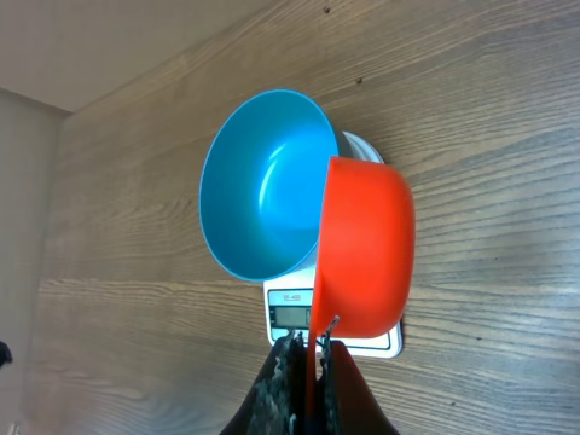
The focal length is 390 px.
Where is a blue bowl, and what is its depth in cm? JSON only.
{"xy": [274, 144], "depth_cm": 40.6}
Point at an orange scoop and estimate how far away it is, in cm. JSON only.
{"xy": [366, 221], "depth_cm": 10.1}
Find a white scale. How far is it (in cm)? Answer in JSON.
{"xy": [289, 290], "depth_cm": 40.6}
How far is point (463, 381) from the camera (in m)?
0.314
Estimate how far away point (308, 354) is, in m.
0.082
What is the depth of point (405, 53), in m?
0.391
